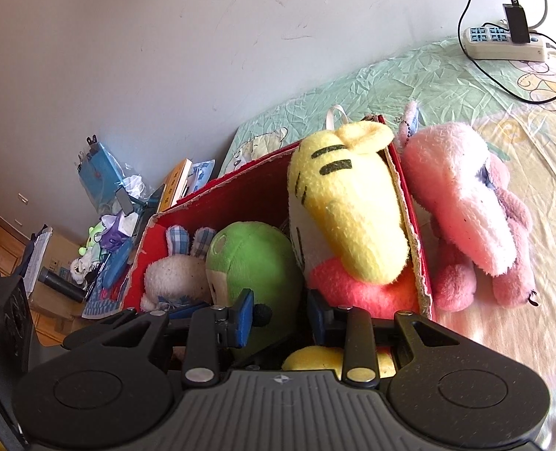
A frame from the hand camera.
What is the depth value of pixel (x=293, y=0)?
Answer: About 0.408 meters
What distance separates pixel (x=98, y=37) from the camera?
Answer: About 0.458 meters
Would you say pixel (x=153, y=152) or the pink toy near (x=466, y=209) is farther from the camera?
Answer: Pixel (x=153, y=152)
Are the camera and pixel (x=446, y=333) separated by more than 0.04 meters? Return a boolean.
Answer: True
